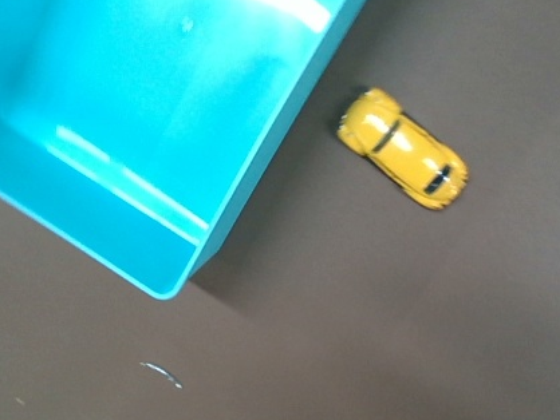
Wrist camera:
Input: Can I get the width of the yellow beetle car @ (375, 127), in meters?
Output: 0.043
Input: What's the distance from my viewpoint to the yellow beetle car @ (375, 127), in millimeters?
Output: 382
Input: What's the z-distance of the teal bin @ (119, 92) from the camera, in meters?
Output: 0.425
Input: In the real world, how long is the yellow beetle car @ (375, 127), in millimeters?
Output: 104
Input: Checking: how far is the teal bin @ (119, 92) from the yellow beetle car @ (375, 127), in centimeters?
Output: 21.6
